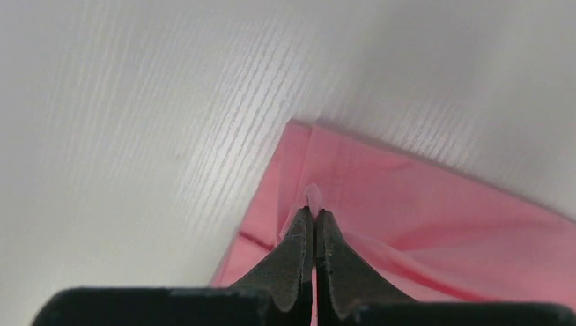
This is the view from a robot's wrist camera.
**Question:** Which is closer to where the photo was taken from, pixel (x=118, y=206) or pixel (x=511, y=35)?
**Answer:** Pixel (x=511, y=35).

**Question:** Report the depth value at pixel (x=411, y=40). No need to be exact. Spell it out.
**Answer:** Twenty centimetres.

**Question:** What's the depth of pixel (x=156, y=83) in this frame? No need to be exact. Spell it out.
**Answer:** Twenty-two centimetres.

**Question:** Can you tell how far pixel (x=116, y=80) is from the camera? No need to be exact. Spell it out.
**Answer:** Twenty-two centimetres.

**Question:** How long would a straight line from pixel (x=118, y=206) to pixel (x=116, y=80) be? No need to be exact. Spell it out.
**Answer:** Seven centimetres.

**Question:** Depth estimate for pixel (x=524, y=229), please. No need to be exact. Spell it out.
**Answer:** Twenty-one centimetres.

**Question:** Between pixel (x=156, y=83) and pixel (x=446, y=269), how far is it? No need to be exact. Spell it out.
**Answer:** Twenty centimetres.

